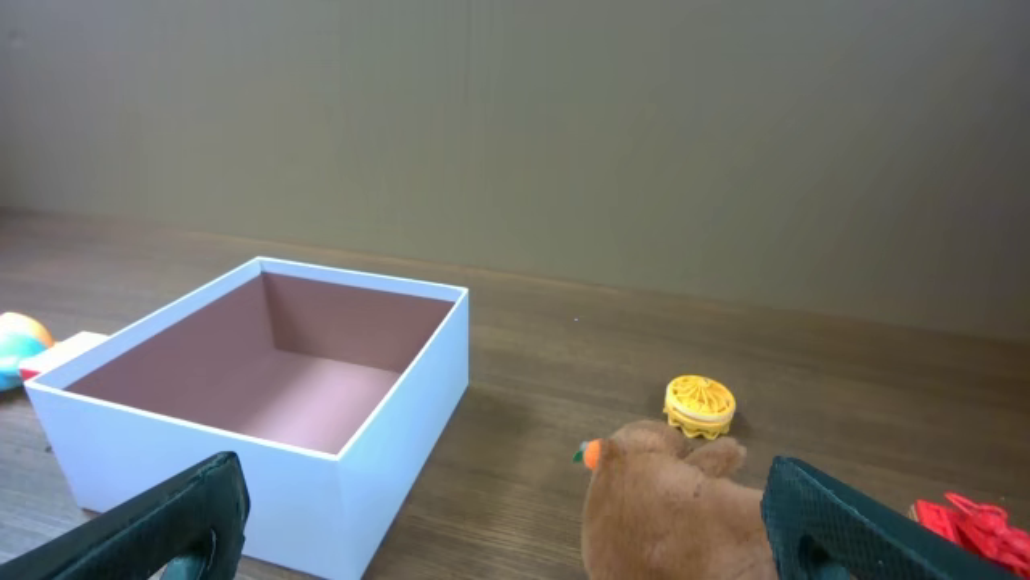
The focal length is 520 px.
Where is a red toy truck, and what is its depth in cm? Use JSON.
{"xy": [966, 524], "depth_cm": 31.8}
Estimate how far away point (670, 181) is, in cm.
56.7
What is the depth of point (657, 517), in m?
0.236
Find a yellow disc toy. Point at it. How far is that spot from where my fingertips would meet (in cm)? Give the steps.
Where the fingertips would meet: at (509, 480), depth ≈ 9.5 cm
Yellow disc toy: at (699, 405), depth ≈ 39.1 cm
Forward = object depth - fingertip depth = 39.1 - 9.5 = 29.6 cm
Right of the fingertips ≈ 14.2 cm
Down from the fingertips ≈ 5.3 cm
Total distance = sqrt(forward^2 + right^2 + down^2) = sqrt(29.6^2 + 14.2^2 + 5.3^2) = 33.3 cm
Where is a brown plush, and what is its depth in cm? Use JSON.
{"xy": [684, 508], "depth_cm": 23.5}
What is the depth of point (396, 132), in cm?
62.1
